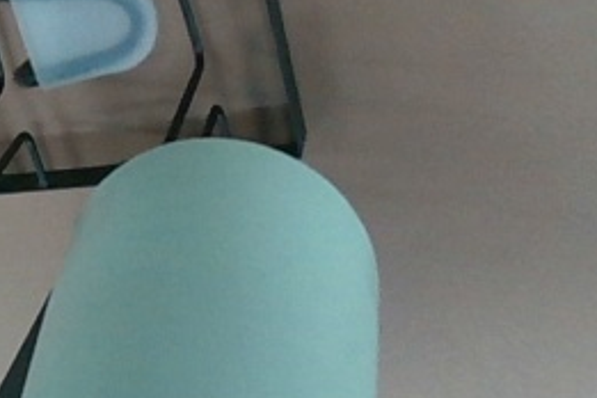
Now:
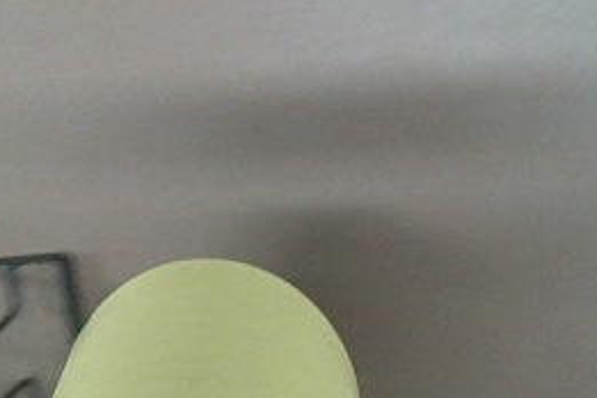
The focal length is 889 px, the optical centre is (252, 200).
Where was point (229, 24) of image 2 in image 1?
out of view
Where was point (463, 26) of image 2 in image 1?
out of view
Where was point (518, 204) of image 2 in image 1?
out of view
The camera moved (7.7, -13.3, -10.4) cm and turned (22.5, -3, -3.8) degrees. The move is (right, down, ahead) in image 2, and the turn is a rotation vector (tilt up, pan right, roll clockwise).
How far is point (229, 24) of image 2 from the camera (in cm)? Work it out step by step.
Same point in image 1: out of view, so can't triangulate
Depth ≈ 35.5 cm
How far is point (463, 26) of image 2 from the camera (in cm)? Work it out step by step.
Same point in image 1: out of view, so can't triangulate
Depth ≈ 33.7 cm
